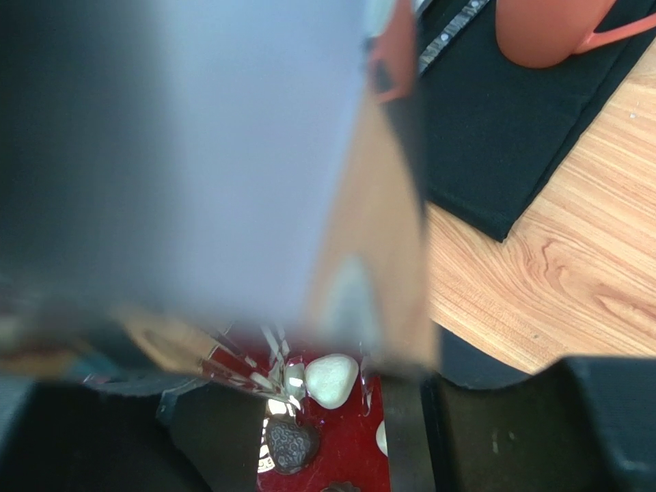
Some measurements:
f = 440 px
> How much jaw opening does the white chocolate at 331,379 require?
3.0 cm
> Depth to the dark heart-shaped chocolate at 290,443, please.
24.3 cm
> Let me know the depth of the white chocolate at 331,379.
25.9 cm
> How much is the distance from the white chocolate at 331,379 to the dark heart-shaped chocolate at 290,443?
4.1 cm
